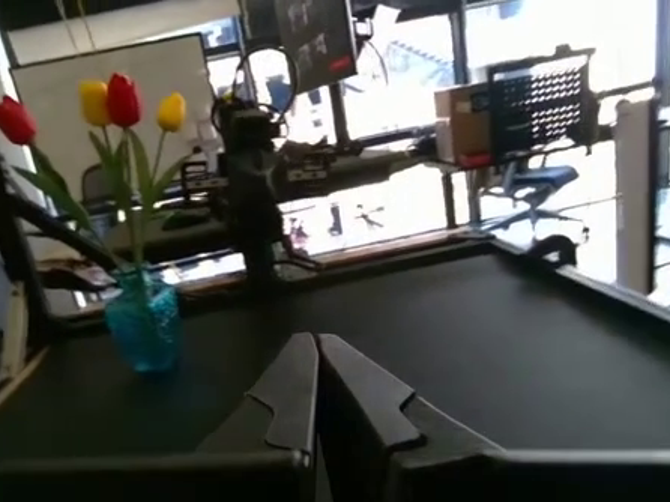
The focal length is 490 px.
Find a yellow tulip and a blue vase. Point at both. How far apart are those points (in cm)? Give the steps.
Yellow tulip: pixel (92, 89), depth ≈ 46.8 cm
Blue vase: pixel (141, 316), depth ≈ 57.0 cm
Gap in the image plane ≈ 22.9 cm
Depth gap = 57.0 - 46.8 = 10.2 cm
Straight-line distance = √(gap in the image plane² + depth gap²) = √(22.9² + 10.2²) = 25.1 cm
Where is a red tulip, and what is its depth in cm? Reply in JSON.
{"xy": [12, 117], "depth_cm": 48.2}
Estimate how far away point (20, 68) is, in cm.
316.7
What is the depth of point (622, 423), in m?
0.356
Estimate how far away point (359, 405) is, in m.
0.071
